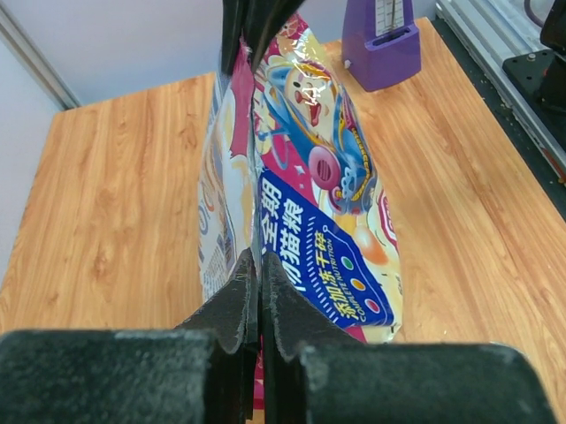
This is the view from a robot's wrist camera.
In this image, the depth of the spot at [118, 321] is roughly 450 mm.
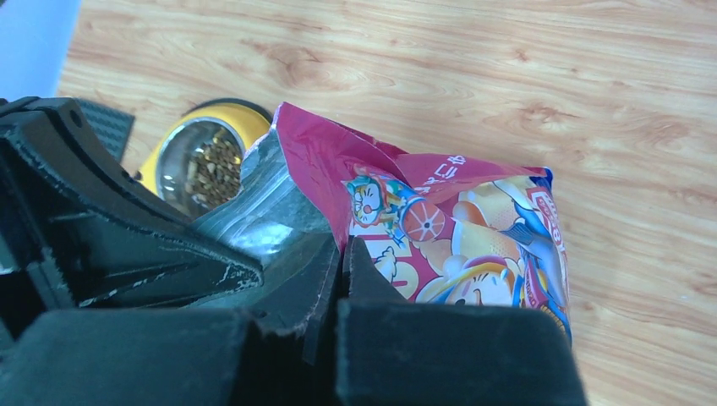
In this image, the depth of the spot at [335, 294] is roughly 93 mm.
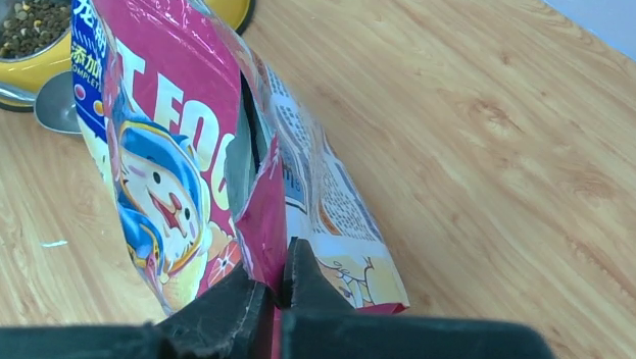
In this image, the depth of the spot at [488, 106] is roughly 469 mm.
